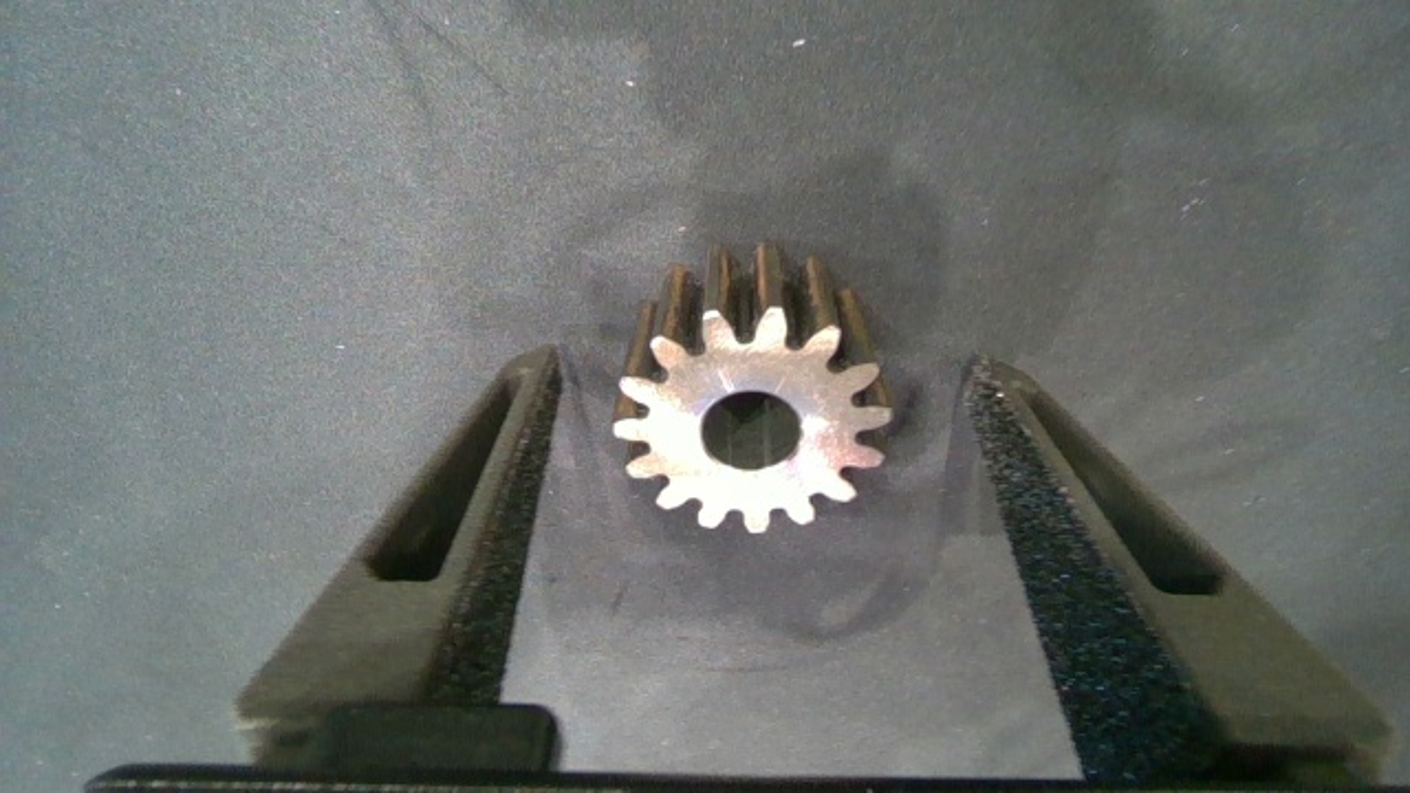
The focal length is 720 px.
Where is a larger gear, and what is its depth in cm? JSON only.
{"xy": [712, 386], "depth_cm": 10.2}
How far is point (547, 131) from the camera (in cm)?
10.9
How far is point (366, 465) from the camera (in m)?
0.147
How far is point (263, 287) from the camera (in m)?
0.125
